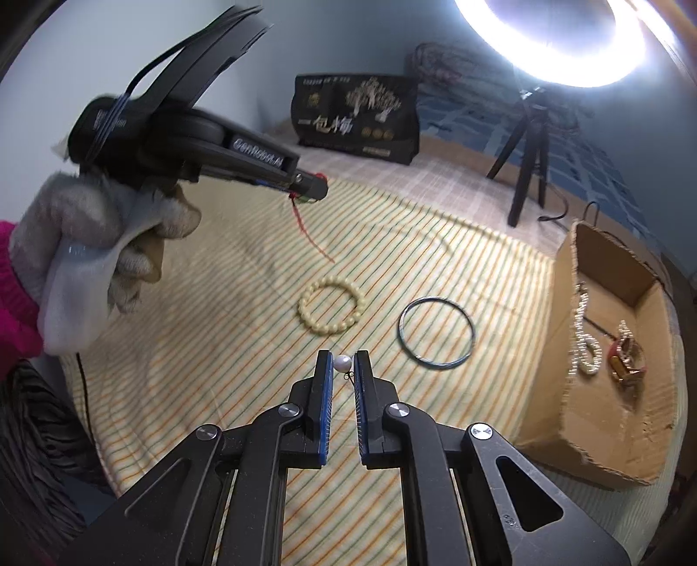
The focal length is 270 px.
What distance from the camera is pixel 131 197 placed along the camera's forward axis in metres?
0.100

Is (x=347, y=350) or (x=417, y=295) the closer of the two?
(x=347, y=350)

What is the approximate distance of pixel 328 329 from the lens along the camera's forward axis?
8.78 inches

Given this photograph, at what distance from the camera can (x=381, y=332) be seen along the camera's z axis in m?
0.222

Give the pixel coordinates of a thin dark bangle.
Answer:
(437, 333)

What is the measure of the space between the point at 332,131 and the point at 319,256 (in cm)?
28.3

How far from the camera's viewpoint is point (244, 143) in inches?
4.03

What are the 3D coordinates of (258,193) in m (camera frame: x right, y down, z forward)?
(-0.123, -0.142, 0.364)

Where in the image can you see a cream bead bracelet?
[332,307]

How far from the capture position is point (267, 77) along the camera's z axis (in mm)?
452

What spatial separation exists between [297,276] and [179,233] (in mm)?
141

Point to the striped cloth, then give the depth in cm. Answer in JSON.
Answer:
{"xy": [227, 261], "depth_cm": 28.5}

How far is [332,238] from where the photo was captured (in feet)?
0.975

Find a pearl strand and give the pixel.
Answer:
(584, 344)

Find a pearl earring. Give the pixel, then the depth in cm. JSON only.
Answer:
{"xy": [342, 362], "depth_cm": 11.9}

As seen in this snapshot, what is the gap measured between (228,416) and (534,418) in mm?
236

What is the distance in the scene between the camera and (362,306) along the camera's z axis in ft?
0.773

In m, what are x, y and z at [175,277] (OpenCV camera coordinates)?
(-0.200, -0.014, 0.276)

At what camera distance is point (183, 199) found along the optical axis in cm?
13.0

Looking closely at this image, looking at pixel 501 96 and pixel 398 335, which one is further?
pixel 501 96

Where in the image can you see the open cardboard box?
(610, 436)

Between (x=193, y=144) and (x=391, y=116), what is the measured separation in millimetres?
377
